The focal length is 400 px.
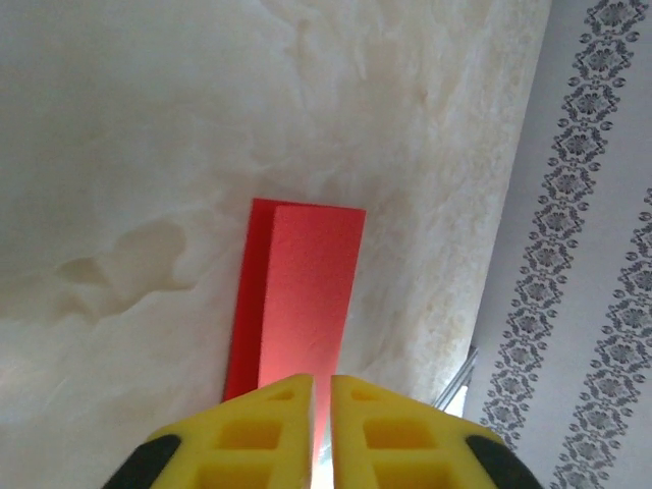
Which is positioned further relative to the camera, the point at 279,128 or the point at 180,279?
the point at 279,128

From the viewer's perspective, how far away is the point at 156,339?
0.138 meters

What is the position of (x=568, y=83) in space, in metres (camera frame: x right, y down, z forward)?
(0.371, -0.245, 0.588)

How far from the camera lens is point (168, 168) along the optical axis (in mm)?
125

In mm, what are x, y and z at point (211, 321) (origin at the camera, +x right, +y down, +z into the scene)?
(-42, 29, 158)

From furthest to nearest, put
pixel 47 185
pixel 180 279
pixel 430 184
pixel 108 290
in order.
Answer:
pixel 430 184 > pixel 180 279 > pixel 108 290 > pixel 47 185

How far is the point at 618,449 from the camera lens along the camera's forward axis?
2.015 feet

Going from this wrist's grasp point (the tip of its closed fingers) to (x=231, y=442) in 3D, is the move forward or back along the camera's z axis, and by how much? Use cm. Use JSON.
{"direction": "back", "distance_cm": 2.1}

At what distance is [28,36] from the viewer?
0.088 metres

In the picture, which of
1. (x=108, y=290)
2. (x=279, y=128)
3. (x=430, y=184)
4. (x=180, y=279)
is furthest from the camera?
(x=430, y=184)

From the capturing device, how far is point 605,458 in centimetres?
62.6

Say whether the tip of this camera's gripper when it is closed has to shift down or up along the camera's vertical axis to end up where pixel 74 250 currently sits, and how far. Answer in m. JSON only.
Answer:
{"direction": "up", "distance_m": 0.034}

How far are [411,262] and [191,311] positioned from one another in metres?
0.218

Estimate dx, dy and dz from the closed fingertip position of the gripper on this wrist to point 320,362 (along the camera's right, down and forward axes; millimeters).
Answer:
(0, 30, 133)

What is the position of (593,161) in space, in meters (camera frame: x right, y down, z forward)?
(0.404, -0.127, 0.584)

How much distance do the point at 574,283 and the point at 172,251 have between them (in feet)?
2.168

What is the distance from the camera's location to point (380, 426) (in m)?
0.072

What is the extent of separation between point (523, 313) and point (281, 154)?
2.080 ft

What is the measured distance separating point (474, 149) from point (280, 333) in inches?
12.04

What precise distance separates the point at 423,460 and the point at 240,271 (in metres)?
0.118

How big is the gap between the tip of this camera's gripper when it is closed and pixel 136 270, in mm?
71

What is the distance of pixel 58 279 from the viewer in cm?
10.6

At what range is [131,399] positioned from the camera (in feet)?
0.444

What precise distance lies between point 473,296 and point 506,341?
0.578 feet

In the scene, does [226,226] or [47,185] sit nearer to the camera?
[47,185]

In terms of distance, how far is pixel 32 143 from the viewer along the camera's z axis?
3.69 inches
